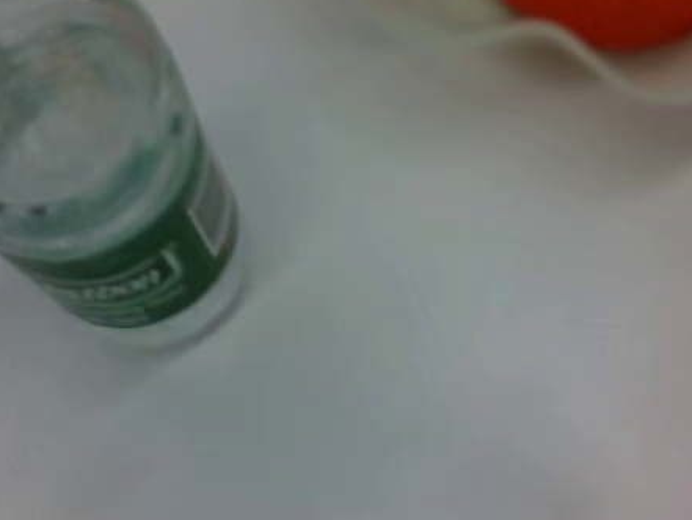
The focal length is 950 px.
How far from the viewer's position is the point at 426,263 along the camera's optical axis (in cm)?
28.4

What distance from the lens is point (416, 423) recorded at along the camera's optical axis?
266mm

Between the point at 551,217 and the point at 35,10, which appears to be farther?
the point at 551,217

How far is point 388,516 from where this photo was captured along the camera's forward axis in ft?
0.84

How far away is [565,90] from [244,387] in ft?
0.45

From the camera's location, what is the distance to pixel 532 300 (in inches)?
10.90

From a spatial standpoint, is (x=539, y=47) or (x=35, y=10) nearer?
(x=35, y=10)

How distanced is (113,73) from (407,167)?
130 mm

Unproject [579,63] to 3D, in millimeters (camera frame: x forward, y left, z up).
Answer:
(305, -73, 62)

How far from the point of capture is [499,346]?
10.72 inches

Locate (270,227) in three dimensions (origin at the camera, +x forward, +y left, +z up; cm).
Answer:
(29.2, 2.3, 1.0)

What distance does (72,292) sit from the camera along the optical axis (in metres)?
0.22

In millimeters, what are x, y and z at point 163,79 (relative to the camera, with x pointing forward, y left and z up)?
(194, 37, 37)

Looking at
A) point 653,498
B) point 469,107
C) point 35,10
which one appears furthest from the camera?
point 469,107

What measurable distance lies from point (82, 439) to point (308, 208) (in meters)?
0.10

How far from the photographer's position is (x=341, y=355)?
275 mm

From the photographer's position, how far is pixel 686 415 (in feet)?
0.86

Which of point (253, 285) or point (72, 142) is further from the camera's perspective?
point (253, 285)

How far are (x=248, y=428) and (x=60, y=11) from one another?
0.14 meters

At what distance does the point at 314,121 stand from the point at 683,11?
111 mm

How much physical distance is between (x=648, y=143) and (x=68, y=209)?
18.1 centimetres

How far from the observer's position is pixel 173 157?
0.20 m

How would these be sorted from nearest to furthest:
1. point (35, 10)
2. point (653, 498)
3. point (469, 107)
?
1. point (35, 10)
2. point (653, 498)
3. point (469, 107)
